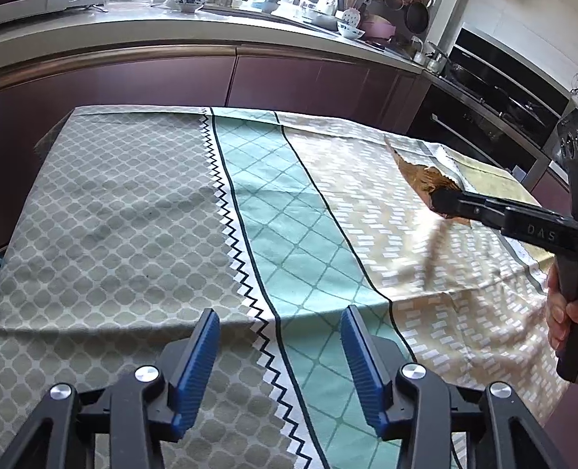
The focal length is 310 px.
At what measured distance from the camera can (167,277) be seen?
17.0 centimetres

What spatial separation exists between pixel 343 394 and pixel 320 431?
26 millimetres

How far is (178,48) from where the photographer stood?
1.543ft

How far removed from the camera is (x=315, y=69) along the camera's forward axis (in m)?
0.820

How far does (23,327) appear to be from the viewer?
0.111m

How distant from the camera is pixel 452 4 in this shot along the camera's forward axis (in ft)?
4.857

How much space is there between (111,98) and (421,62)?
78.09 inches

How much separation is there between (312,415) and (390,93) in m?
1.537

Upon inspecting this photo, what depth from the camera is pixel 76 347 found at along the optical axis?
119 millimetres

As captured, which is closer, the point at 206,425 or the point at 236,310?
the point at 206,425

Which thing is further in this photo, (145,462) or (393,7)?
(393,7)

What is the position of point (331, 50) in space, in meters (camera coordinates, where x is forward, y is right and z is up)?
(0.810, 0.132, 0.558)

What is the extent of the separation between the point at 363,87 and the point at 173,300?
3.932 ft

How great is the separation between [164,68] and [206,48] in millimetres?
101

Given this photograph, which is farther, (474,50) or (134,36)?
(474,50)

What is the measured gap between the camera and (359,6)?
1.480 meters

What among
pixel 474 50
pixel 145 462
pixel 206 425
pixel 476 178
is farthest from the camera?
pixel 474 50

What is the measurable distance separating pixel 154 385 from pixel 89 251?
0.420 ft

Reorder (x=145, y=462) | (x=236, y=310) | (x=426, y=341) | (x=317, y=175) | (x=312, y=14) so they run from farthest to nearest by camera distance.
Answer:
(x=312, y=14), (x=317, y=175), (x=426, y=341), (x=236, y=310), (x=145, y=462)

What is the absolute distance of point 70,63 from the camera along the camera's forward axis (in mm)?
330

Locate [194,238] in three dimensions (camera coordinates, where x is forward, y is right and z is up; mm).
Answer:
(198, -63, -3)

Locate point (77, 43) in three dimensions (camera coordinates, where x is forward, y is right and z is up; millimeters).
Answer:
(312, -317, 292)

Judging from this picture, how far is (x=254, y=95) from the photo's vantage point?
2.338 feet
